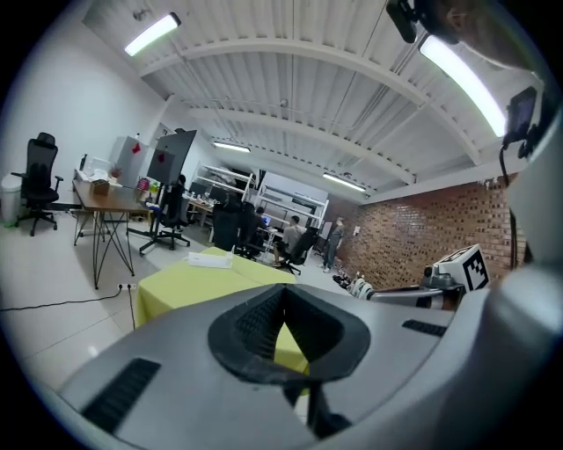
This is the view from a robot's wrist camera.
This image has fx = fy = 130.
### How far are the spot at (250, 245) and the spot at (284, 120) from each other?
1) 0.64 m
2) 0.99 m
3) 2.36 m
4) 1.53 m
3)

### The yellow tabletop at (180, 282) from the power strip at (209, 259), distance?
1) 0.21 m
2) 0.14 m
1)

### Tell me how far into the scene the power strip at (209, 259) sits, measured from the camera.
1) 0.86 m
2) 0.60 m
2)

